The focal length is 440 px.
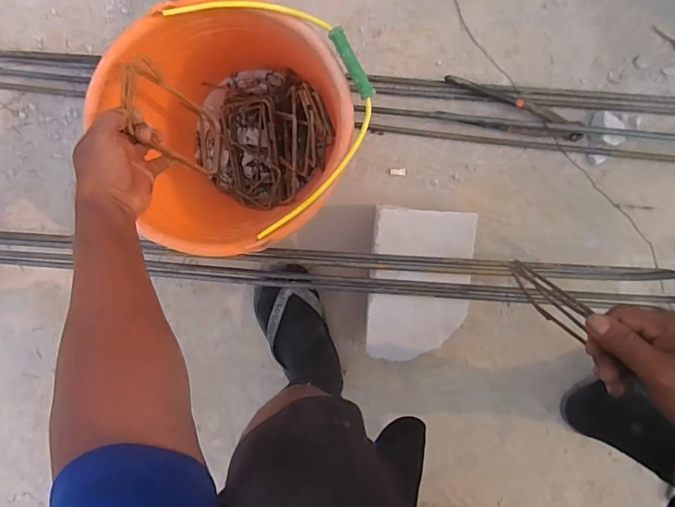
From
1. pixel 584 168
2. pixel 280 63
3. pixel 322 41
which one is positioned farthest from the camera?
pixel 584 168

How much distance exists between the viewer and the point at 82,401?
1.019ft

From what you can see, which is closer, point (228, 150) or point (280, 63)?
point (280, 63)

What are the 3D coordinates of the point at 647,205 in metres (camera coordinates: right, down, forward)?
(0.506, -0.078, 0.726)

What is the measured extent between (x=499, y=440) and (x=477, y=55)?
2.132ft

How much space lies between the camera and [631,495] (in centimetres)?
75.0

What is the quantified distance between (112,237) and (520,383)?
0.676 metres

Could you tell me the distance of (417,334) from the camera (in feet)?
2.135

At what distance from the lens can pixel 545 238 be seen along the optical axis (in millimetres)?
761

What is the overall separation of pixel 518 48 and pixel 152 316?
0.684m

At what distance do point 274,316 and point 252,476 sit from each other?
369 mm

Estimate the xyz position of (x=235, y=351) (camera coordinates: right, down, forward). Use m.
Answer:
(-0.184, 0.176, 0.795)

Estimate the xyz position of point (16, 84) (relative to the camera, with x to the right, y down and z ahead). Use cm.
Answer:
(-55.7, -29.4, 75.2)

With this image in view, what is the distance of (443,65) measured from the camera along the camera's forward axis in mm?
725

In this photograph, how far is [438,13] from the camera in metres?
0.711

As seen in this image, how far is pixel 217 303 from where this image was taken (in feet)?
2.593

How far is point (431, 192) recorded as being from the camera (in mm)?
730

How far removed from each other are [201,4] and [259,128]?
9.06 inches

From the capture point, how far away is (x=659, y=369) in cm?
31.7

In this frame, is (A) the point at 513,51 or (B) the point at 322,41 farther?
(A) the point at 513,51

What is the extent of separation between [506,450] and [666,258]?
40.9 cm

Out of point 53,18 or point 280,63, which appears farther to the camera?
point 53,18

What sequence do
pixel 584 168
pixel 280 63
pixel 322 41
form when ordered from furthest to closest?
pixel 584 168 > pixel 280 63 > pixel 322 41
